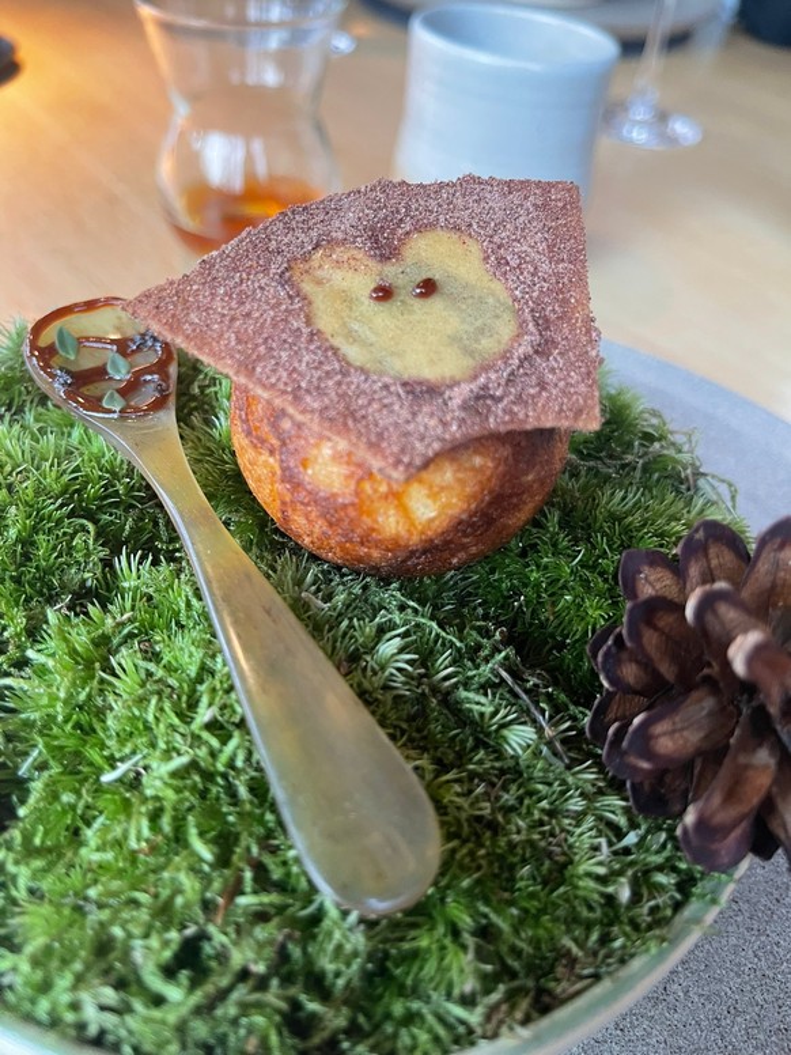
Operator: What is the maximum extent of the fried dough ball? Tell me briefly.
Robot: Best guess, 4.1 centimetres.
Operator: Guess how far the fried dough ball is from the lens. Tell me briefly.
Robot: 19.1 centimetres, roughly.
